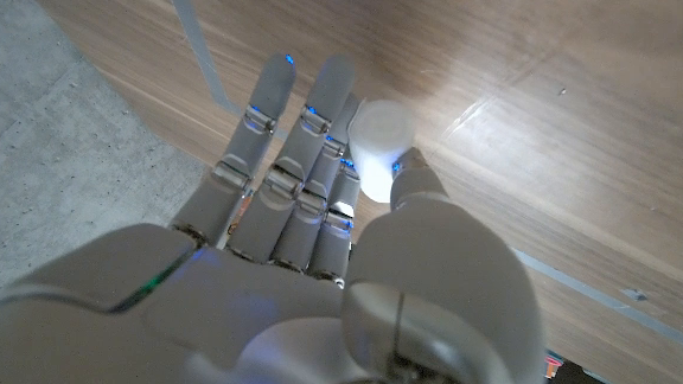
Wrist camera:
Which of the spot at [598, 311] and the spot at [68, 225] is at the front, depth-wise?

the spot at [598, 311]

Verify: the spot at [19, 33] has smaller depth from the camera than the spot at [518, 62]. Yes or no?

no

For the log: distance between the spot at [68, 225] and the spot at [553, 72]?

about 0.633 meters

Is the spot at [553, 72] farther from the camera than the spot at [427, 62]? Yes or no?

no

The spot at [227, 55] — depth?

about 0.212 meters

